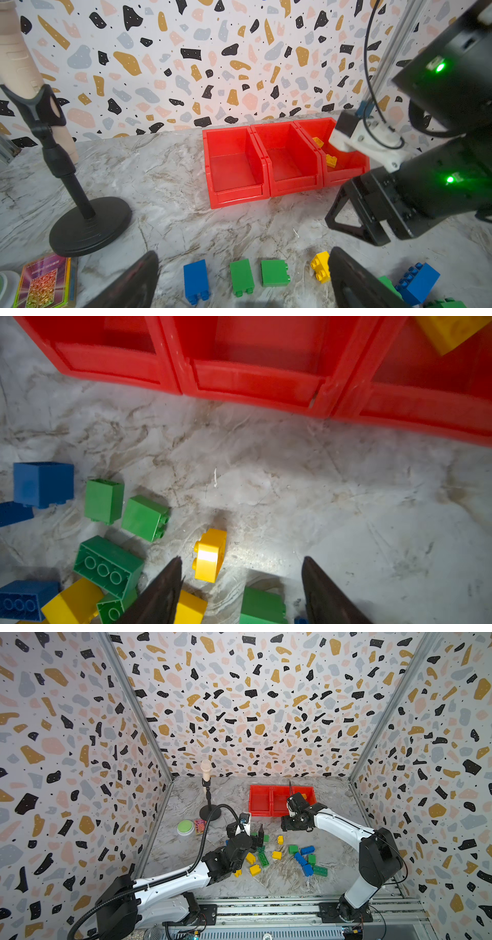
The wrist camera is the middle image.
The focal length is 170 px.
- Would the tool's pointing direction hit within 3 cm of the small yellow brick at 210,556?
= no
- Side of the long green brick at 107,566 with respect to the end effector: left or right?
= left
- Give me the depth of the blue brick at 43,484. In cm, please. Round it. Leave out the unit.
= 18
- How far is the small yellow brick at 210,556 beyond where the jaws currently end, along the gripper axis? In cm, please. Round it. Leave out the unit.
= 4
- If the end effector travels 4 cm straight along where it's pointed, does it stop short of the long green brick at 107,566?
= yes
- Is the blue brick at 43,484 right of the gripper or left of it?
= left
